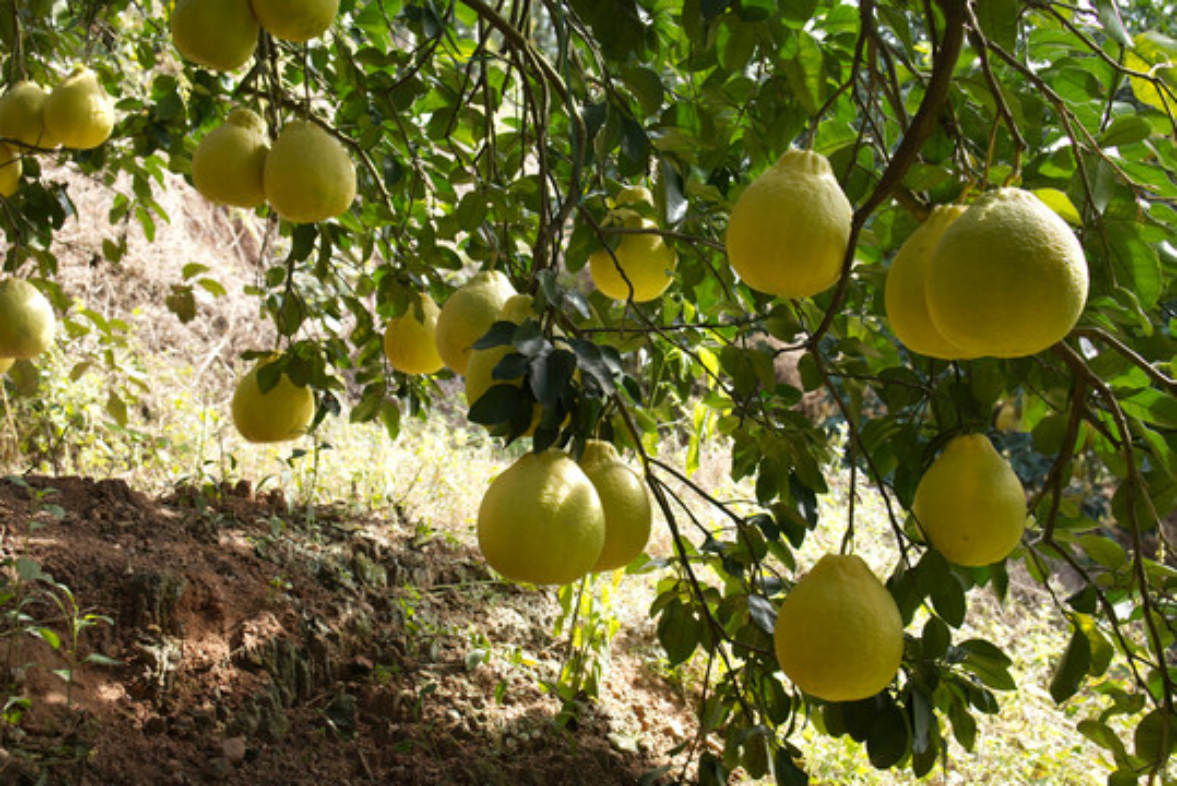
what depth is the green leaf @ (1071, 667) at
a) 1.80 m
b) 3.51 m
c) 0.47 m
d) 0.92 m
a) 1.80 m

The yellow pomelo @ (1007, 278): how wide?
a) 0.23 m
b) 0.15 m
b) 0.15 m

